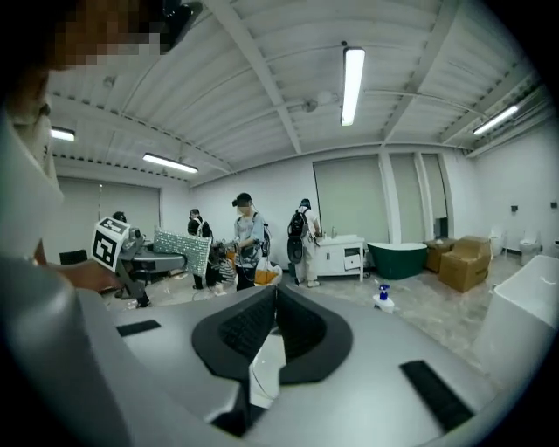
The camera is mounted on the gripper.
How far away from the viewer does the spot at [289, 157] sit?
284.7 cm
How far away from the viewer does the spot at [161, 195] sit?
310.3 cm
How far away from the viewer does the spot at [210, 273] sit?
281.4 cm
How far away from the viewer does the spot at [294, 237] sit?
216.2 cm
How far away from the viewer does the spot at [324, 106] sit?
155.9 cm
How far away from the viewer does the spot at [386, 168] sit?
230.3 cm
